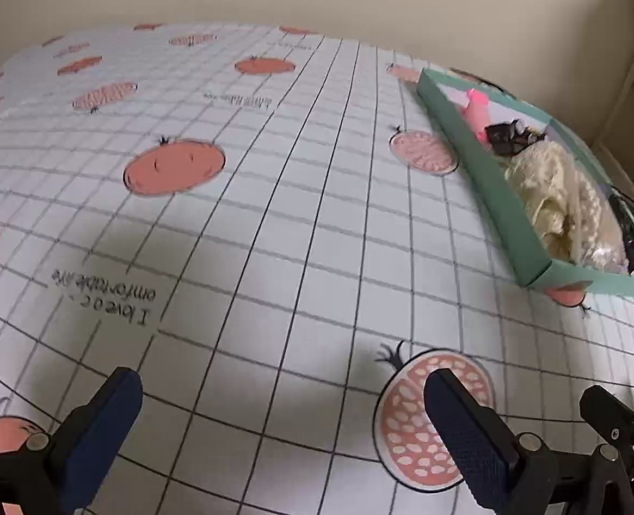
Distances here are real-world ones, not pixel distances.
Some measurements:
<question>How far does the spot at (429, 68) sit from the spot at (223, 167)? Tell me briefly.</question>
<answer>Somewhere around 42 centimetres.</answer>
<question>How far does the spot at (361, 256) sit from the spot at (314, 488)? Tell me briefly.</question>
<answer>Somewhere around 12 centimetres.</answer>
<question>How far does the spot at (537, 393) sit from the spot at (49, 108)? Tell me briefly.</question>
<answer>Somewhere around 49 centimetres.</answer>
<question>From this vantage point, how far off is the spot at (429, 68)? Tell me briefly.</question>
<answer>The spot at (429, 68) sits about 45 centimetres away.</answer>
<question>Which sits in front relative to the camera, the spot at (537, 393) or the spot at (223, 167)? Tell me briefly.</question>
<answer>The nearer one is the spot at (537, 393).</answer>
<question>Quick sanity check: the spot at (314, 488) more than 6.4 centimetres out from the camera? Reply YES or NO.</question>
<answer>YES</answer>
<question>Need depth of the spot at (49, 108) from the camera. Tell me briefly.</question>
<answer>Estimated at 25 centimetres.</answer>
